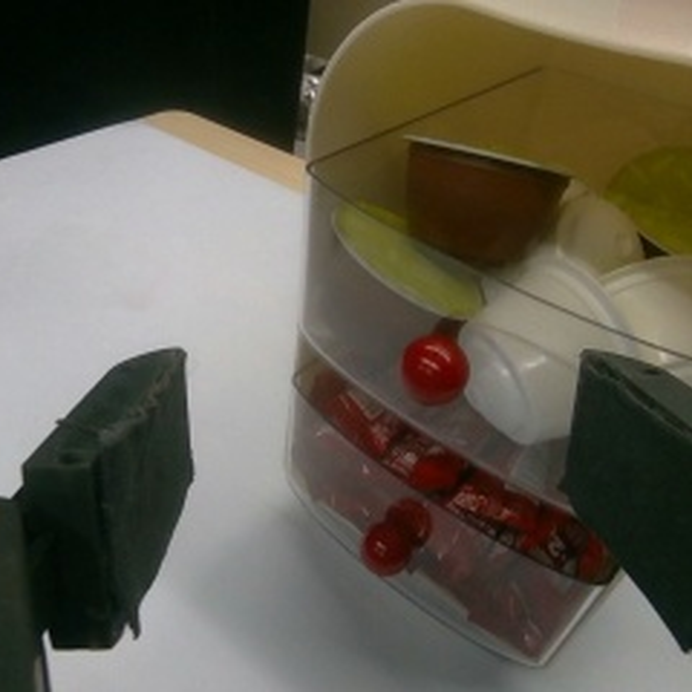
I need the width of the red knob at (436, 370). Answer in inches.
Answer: Approximately 0.6 in.
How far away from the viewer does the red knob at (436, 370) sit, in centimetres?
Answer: Approximately 14.9 cm.
